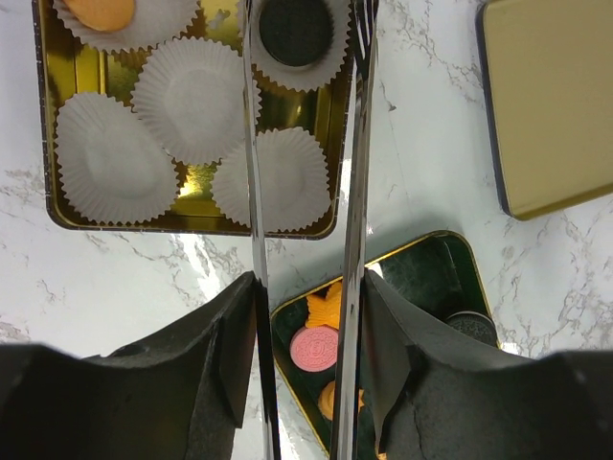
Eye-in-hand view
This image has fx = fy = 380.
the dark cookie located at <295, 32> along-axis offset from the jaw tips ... 16.3 centimetres
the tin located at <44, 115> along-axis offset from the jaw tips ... 9.7 centimetres
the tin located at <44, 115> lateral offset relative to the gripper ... left: 14.4 centimetres
